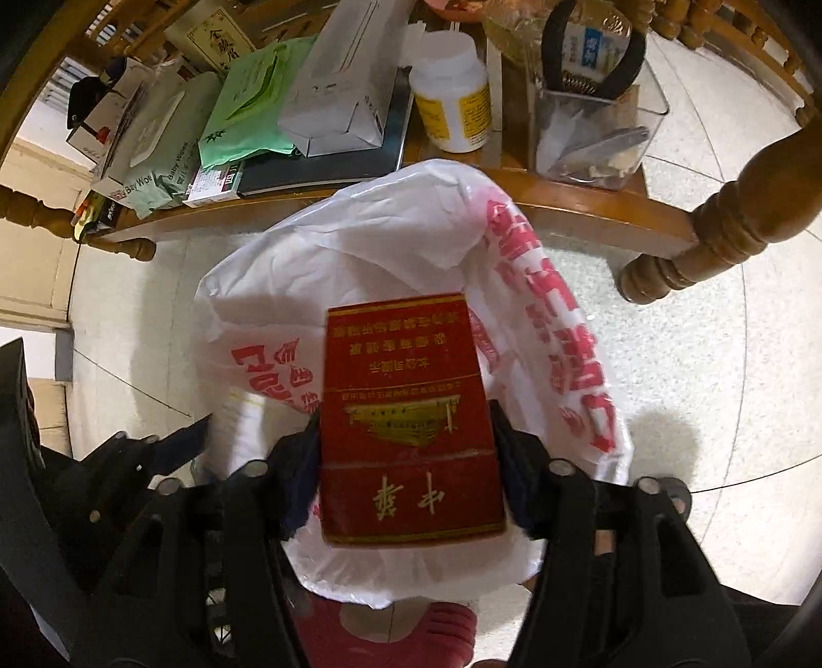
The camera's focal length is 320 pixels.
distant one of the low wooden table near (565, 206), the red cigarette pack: The low wooden table
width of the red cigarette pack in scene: 2.2 inches
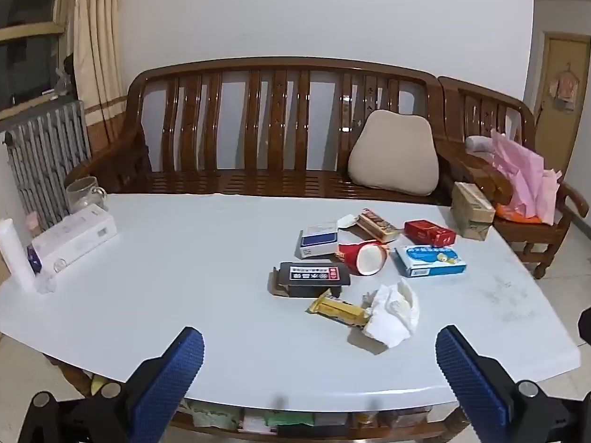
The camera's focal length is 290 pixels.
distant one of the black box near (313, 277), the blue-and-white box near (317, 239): The blue-and-white box
